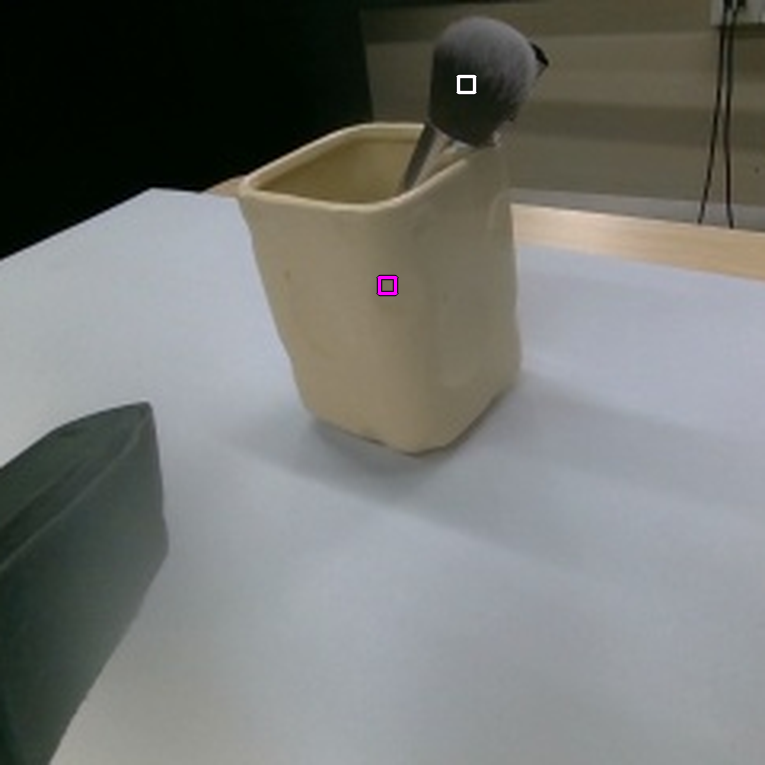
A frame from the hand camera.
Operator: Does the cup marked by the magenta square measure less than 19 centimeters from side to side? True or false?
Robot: True.
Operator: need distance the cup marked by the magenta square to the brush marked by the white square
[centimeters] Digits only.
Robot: 7.0
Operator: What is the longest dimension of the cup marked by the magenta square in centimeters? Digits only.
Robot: 13.9
